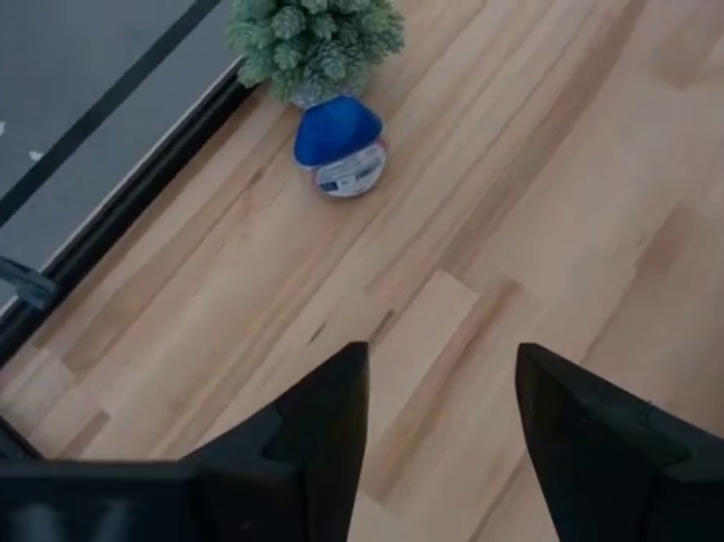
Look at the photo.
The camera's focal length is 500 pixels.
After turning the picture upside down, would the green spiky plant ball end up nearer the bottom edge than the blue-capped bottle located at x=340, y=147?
yes
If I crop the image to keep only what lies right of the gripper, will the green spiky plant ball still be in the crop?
no
